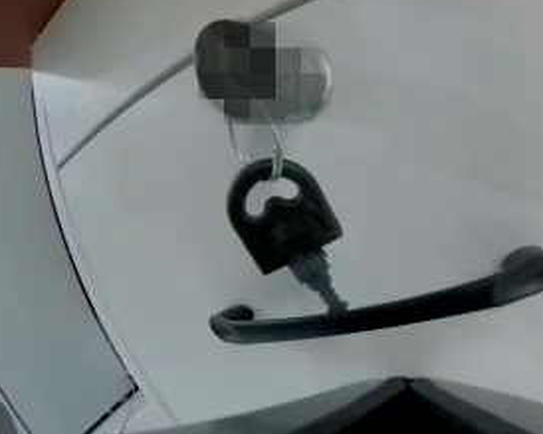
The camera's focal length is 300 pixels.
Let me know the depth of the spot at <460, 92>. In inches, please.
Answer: 2.5 in
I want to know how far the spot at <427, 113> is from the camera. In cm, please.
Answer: 7.1 cm
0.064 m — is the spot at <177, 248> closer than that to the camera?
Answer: nope
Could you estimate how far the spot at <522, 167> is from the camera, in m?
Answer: 0.059 m
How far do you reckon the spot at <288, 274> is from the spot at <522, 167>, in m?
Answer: 0.082 m
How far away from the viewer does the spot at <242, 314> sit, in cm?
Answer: 11.8 cm
